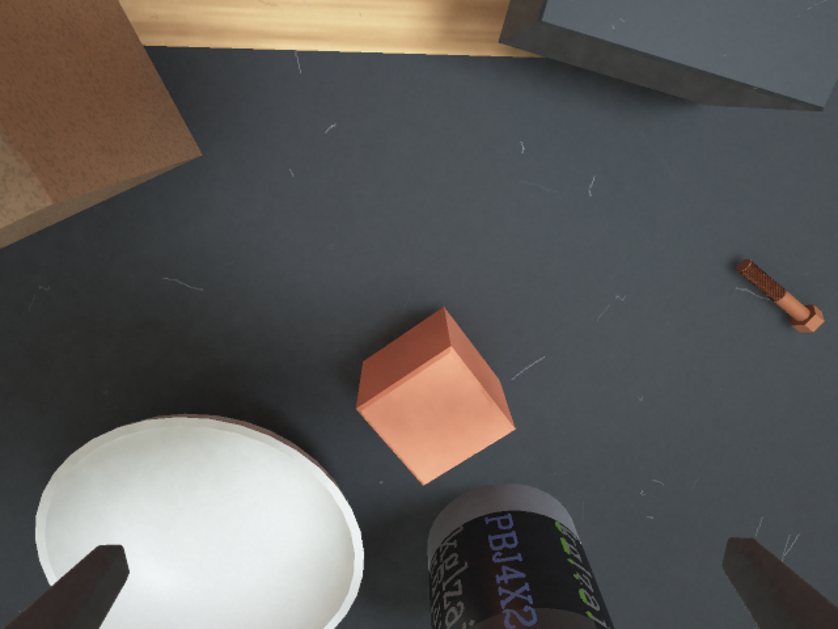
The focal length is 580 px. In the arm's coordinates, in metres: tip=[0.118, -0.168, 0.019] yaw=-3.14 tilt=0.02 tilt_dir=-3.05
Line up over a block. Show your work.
Block: pixel (432, 397)
Spot straight below the gripper: (417, 387)
Gap right in the picture ~ 0.004 m
Gap up in the picture ~ -0.003 m
Picture right, in the arm's axes = (cos(yaw), sin(yaw)) = (cos(-3.14), sin(-3.14)) = (-1.000, -0.002)
Picture up, in the arm's axes = (-sin(yaw), cos(yaw)) = (0.002, -1.000)
Move = gap right * picture right + gap up * picture up = 0.004 * (-1.000, -0.002) + (-0.003) * (0.002, -1.000) = (-0.004, 0.003) m
Target = tip + move = (0.118, -0.168) + (-0.004, 0.003) = (0.114, -0.165) m
Distance to move = sqrt((-0.004)**2 + 0.003**2) = 0.005 m
Already lined up (within 0.02 m)? 0.005 < 0.02, so yes
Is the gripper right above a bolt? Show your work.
Bolt: pixel (782, 298)
Spot straight below the gripper: (417, 387)
Gap right in the picture ~ 0.116 m
Gap up in the picture ~ 0.015 m
Picture right, in the arm's axes = (cos(yaw), sin(yaw)) = (cos(-3.14), sin(-3.14)) = (-1.000, -0.002)
Picture up, in the arm's axes = (-sin(yaw), cos(yaw)) = (0.002, -1.000)
Move = gap right * picture right + gap up * picture up = 0.116 * (-1.000, -0.002) + 0.015 * (0.002, -1.000) = (-0.116, -0.015) m
Target = tip + move = (0.118, -0.168) + (-0.116, -0.015) = (0.002, -0.183) m
Distance to move = sqrt((-0.116)**2 + (-0.015)**2) = 0.117 m
Lined up (within 0.02 m)? 0.117 >= 0.02, so no
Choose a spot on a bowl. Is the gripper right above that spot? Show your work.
Bowl: pixel (206, 526)
Spot straight below the gripper: (417, 387)
Gap right in the picture ~ -0.077 m
Gap up in the picture ~ -0.071 m
Picture right, in the arm's axes = (cos(yaw), sin(yaw)) = (cos(-3.14), sin(-3.14)) = (-1.000, -0.002)
Picture up, in the arm's axes = (-sin(yaw), cos(yaw)) = (0.002, -1.000)
Move = gap right * picture right + gap up * picture up = -0.077 * (-1.000, -0.002) + (-0.071) * (0.002, -1.000) = (0.077, 0.071) m
Target = tip + move = (0.118, -0.168) + (0.077, 0.071) = (0.195, -0.097) m
Distance to move = sqrt(0.077**2 + 0.071**2) = 0.105 m
Lined up (within 0.02 m)? 0.105 >= 0.02, so no
